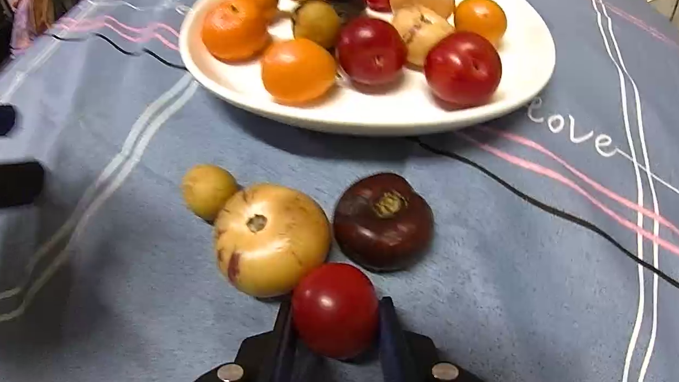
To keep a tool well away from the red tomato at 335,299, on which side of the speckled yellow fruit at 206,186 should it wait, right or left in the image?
Left.
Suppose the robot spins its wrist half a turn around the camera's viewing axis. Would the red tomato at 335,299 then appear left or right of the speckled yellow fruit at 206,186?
Left.
